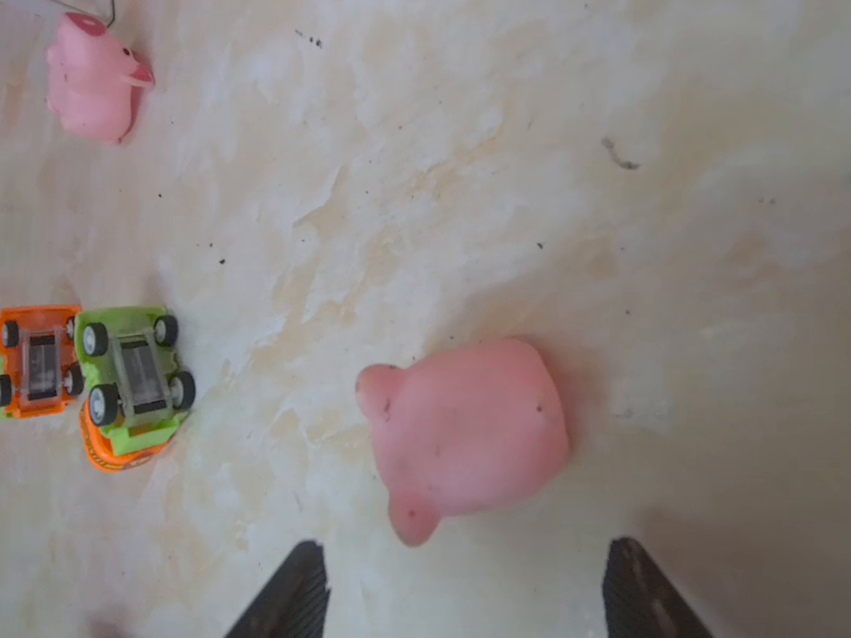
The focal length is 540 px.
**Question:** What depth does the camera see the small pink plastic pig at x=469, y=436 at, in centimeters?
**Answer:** Estimated at 9.7 cm.

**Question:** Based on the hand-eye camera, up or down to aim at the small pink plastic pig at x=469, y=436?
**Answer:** Direction: up.

